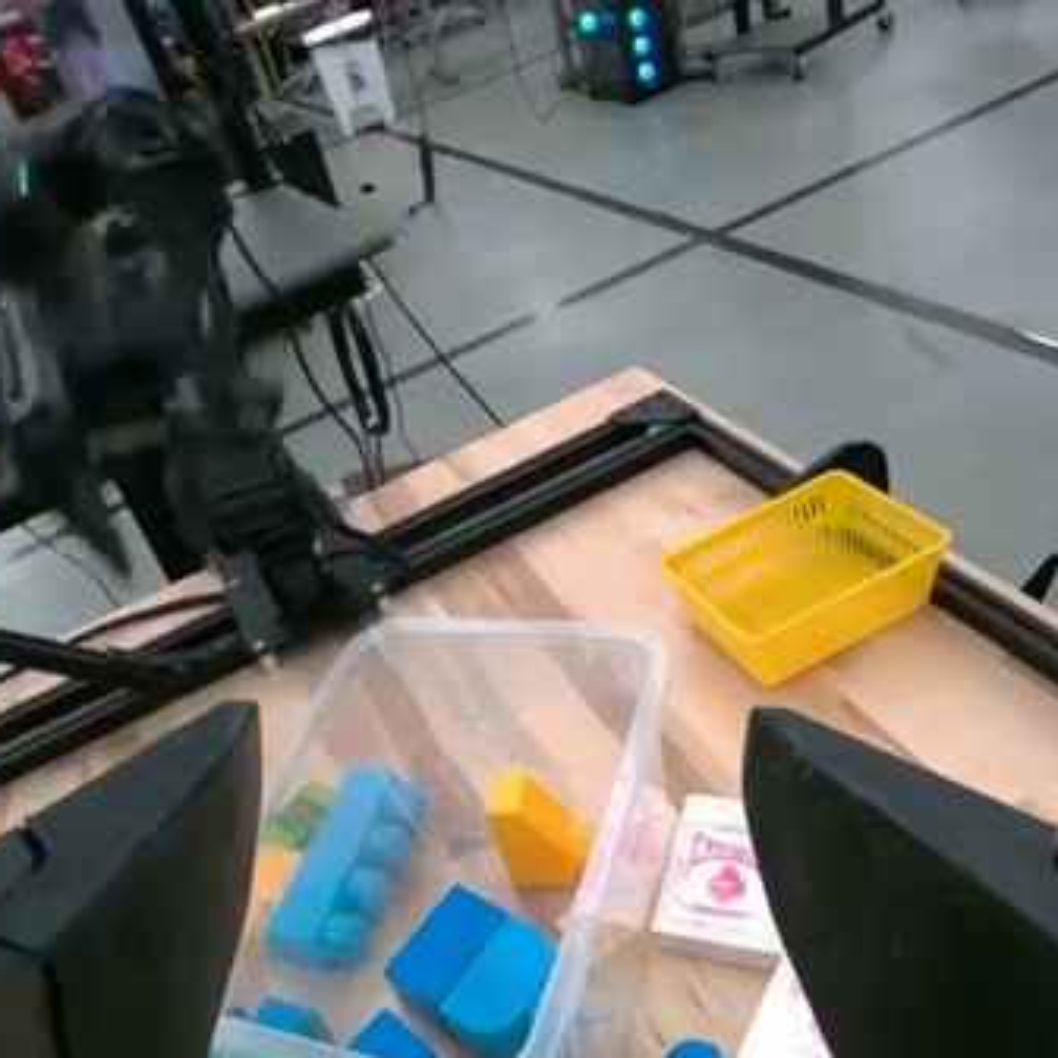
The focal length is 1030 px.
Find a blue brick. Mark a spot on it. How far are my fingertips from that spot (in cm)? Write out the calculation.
Where the fingertips would meet: at (510, 743), depth ≈ 10.9 cm
Blue brick: at (432, 958), depth ≈ 54.1 cm
Ahead = object depth - fingertip depth = 54.1 - 10.9 = 43.2 cm
Right of the fingertips ≈ 0.1 cm
Down from the fingertips ≈ 18.8 cm
Straight-line distance = sqrt(ahead^2 + right^2 + down^2) = sqrt(43.2^2 + 0.1^2 + 18.8^2) = 47.1 cm
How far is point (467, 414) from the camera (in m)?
2.97
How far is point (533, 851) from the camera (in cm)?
57.2
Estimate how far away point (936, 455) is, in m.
2.19
